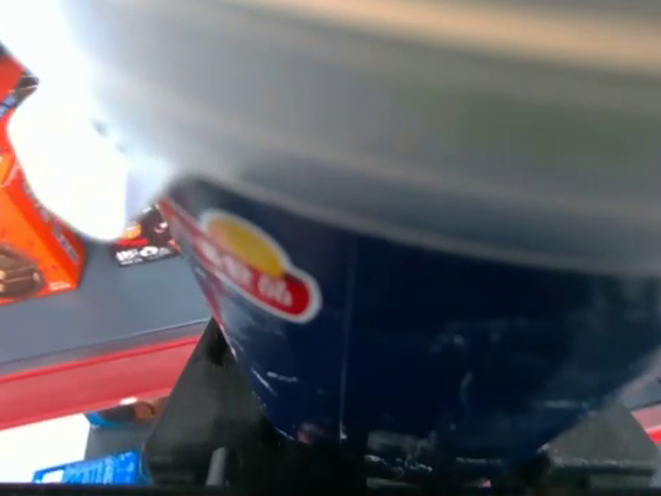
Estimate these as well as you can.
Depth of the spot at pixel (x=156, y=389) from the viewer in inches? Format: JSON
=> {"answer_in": 11.8}
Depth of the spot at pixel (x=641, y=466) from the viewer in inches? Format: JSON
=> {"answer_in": 2.6}
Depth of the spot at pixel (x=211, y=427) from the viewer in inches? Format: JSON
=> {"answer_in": 2.7}
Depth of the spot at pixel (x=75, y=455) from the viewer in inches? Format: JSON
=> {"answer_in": 24.1}
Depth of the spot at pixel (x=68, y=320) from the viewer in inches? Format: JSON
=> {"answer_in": 11.9}
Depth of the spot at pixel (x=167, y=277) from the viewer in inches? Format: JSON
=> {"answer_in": 12.8}
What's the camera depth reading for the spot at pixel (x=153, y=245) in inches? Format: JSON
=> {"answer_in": 12.7}
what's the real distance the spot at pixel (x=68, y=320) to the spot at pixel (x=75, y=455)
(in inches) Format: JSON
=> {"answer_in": 16.7}
